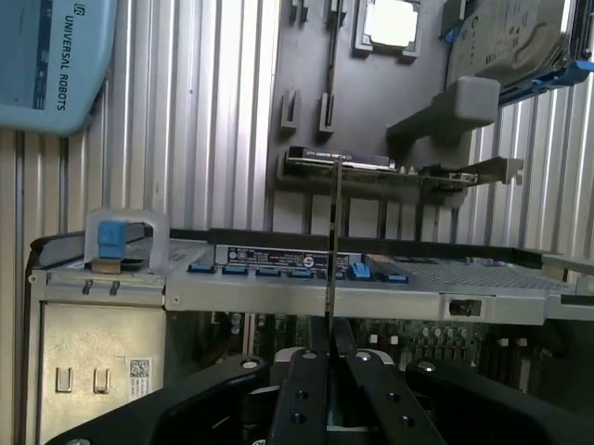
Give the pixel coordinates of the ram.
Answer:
(332, 231)

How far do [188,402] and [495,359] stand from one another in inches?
15.24

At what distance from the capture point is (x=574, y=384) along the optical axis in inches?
12.78

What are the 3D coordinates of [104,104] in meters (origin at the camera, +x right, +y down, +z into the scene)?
(-0.184, -0.118, 0.347)

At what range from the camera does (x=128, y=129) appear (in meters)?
0.350

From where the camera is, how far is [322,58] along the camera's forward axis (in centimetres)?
35.7

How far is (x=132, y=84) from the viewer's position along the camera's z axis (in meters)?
0.349

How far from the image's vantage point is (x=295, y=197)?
0.371 meters

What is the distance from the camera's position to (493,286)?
0.240 metres

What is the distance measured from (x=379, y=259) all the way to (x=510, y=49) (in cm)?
19.7

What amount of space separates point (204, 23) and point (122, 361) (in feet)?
1.024

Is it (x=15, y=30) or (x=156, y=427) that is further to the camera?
(x=15, y=30)

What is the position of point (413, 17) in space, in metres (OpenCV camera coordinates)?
(0.113, -0.202, 0.349)

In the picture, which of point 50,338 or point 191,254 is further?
point 191,254

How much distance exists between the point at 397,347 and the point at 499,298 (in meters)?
0.171

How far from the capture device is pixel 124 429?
74mm

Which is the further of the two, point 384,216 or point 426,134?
point 384,216

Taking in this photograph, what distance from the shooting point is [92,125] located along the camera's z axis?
0.346m
